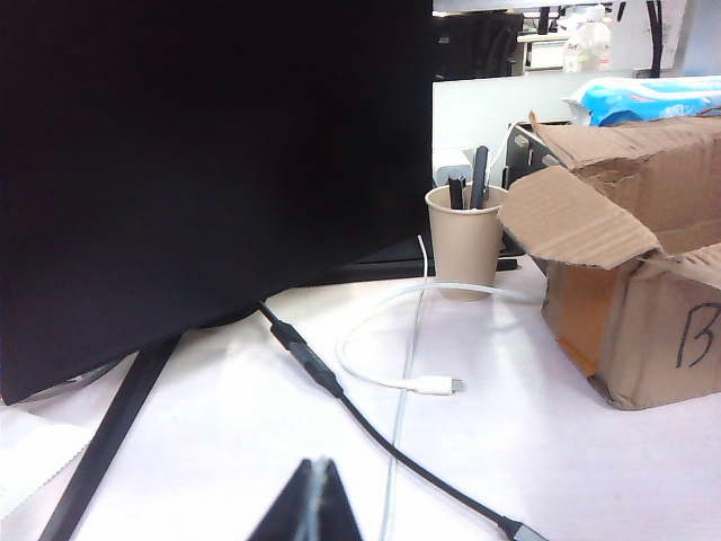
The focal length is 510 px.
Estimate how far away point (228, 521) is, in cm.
28.1
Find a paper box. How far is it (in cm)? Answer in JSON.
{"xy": [624, 220], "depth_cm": 27.8}
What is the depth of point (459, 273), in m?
0.47
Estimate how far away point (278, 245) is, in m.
0.40
